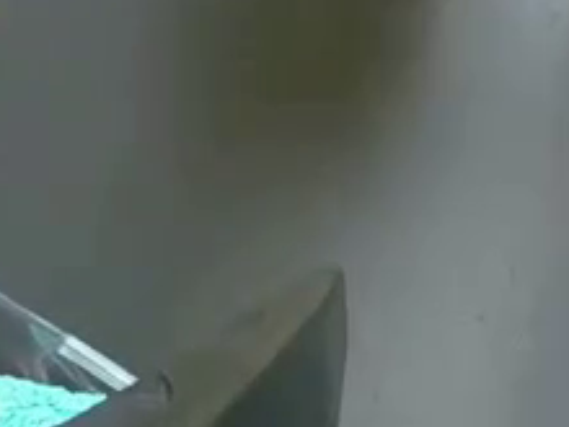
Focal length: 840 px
Is the gap between the camera and the spot at (58, 37) smaller than 8.3 inches? True or false?
=> false
Checking: how far is the spot at (179, 21) from my camera right now? [inches] Roughly is fine. Spell it out.
=> seventeen inches
Which one is less deep in the scene, the spot at (47, 399) or the spot at (448, 366)?
=> the spot at (47, 399)
What's the distance to the spot at (290, 3) from the camera position? [inches] Roughly is fine. Spell it out.
=> seventeen inches
So how far away from us is the spot at (27, 190) in this picture? [inches] Roughly is fine. Spell it out.
=> fifteen inches
camera to the spot at (567, 291) distance pls
[inches] Roughly is fine. Spell it out.
=> fifteen inches
If you stretched a string from the spot at (47, 399) straight to the spot at (27, 190), how long would it be? [inches] Roughly is fine. Spell it out.
=> six inches
Please compute the straight-line distance between the spot at (567, 291) and the spot at (290, 3). [inches] Roughly is fine. Spell it out.
=> eight inches
